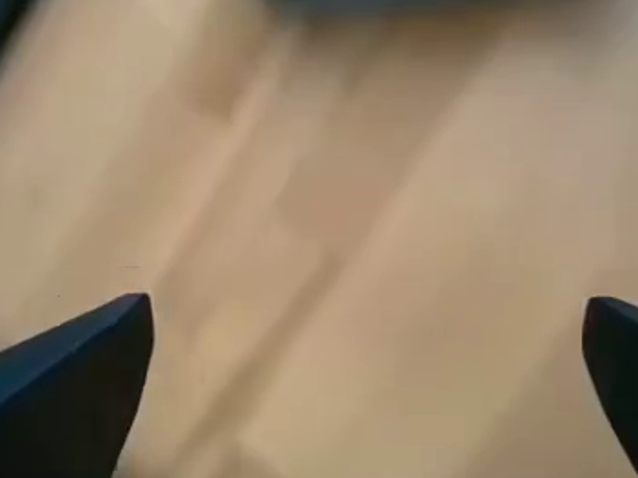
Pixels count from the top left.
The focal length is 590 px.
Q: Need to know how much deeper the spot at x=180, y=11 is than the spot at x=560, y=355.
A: Approx. 49 mm.
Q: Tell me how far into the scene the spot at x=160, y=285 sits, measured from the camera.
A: Approx. 309 mm.
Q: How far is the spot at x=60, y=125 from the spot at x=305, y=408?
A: Approx. 207 mm.
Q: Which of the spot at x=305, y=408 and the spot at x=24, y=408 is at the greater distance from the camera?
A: The spot at x=305, y=408.
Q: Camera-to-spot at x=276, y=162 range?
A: Approx. 298 mm.
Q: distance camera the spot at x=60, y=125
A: Approx. 327 mm.
